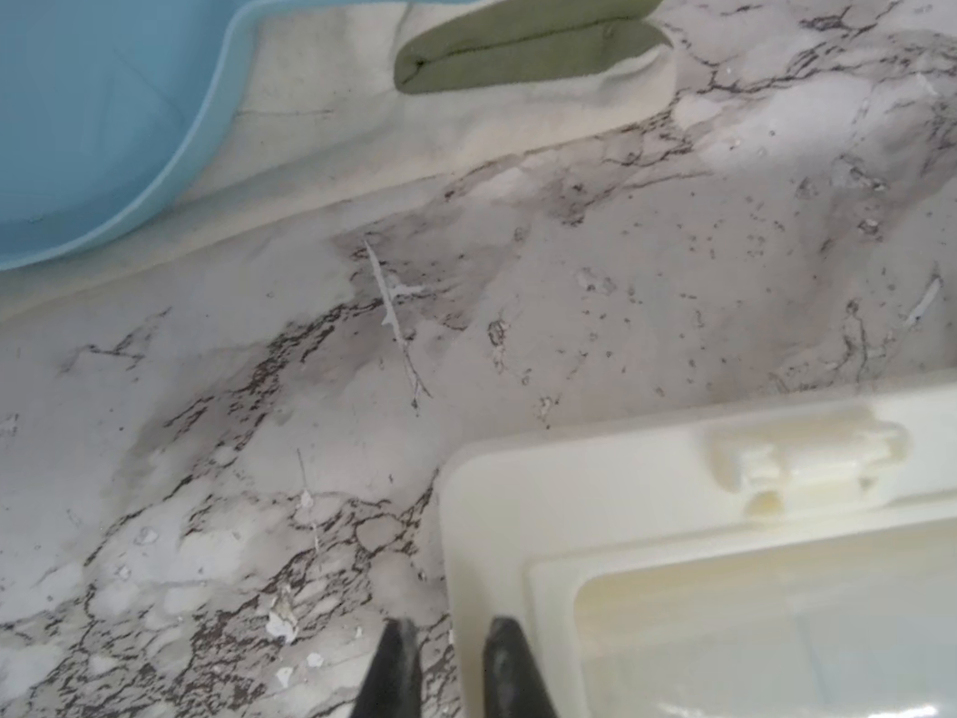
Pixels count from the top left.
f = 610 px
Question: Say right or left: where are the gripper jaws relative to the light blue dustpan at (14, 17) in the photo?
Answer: right

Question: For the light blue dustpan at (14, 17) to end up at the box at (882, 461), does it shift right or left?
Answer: right

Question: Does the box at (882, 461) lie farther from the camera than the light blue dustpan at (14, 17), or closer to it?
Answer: closer

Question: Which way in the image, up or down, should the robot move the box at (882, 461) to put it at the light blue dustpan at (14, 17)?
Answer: up

